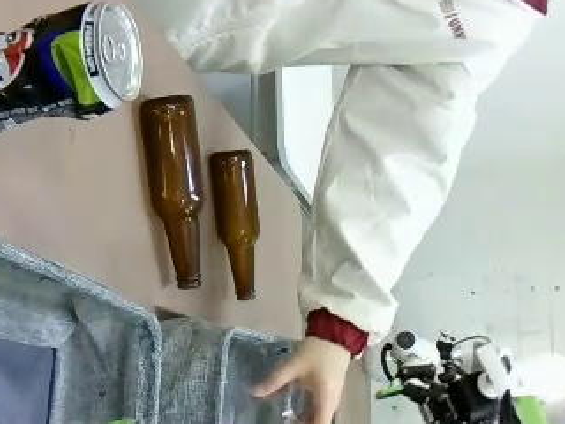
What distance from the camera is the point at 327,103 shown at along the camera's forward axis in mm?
1745

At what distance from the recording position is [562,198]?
3445 millimetres

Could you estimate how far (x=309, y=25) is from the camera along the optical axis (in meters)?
0.727

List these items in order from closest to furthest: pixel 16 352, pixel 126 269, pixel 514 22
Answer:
pixel 16 352 → pixel 126 269 → pixel 514 22

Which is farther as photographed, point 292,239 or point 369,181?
point 292,239

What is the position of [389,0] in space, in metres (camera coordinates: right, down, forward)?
(0.122, -0.235, 0.685)

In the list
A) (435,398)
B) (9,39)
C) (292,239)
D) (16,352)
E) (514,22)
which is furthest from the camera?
(292,239)

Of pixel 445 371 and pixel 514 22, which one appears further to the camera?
pixel 445 371

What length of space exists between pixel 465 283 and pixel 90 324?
10.572ft

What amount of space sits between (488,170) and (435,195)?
307.0 centimetres

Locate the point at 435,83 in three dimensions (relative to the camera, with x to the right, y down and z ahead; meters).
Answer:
(0.178, -0.148, 0.720)

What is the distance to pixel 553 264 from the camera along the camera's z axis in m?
3.335

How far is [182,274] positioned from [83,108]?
1.117 ft

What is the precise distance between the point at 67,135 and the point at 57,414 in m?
0.217

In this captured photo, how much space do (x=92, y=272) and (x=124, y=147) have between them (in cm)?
13.2

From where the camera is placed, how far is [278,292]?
3.483ft

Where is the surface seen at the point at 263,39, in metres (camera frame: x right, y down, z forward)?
(-0.019, -0.207, 0.751)

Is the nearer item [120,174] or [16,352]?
[16,352]

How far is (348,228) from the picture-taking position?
2.341 ft

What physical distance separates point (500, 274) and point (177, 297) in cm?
304.3

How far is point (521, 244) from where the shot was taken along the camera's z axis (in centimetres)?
342.1

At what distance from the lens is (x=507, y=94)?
9.837 ft

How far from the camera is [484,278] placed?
3418 mm
